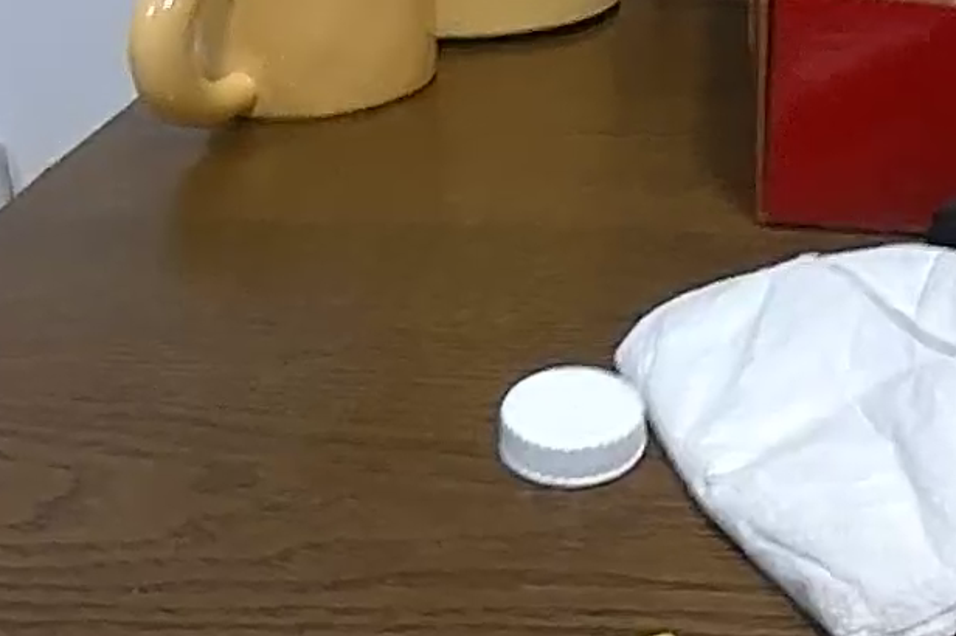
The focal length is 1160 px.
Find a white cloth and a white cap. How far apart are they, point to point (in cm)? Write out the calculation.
White cloth: pixel (872, 433), depth ≈ 21.3 cm
White cap: pixel (573, 428), depth ≈ 23.1 cm
Gap in the image plane ≈ 5.7 cm
Depth gap = 23.1 − 21.3 = 1.8 cm
Straight-line distance = √(gap in the image plane² + depth gap²) = √(5.7² + 1.8²) = 6.0 cm
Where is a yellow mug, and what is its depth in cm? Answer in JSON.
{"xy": [298, 6], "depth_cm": 38.9}
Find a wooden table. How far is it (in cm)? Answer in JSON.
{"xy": [143, 418], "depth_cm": 25.5}
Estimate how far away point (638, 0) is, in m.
0.558
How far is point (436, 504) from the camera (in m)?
0.229
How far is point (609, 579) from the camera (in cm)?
21.1
